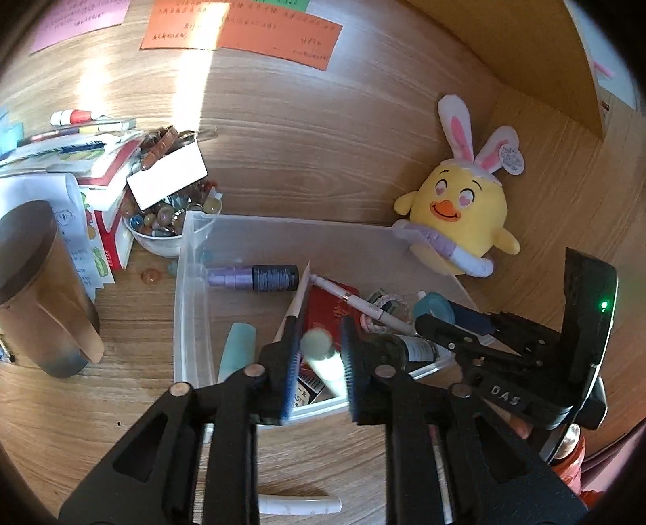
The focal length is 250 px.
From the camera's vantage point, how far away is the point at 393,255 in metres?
0.30

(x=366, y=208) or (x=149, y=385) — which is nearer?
(x=149, y=385)

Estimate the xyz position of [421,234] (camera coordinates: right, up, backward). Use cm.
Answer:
(12.1, 3.4, -28.5)

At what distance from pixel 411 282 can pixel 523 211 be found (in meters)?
0.24

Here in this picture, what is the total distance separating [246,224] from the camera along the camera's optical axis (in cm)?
20.5

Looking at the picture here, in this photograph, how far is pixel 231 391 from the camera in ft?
0.22

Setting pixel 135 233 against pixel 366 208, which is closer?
pixel 135 233

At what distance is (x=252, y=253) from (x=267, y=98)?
17.4 cm

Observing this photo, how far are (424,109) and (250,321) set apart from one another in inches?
14.25

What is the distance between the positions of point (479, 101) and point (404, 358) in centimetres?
42.6

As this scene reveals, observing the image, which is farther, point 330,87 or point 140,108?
point 330,87

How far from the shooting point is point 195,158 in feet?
0.60

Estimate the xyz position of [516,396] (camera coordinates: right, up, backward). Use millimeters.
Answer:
(112, -78, -94)

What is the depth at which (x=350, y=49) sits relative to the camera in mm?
208

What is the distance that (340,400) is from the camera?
0.12 metres

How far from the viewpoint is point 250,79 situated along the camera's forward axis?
20.4 cm

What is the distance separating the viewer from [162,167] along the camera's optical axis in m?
0.17
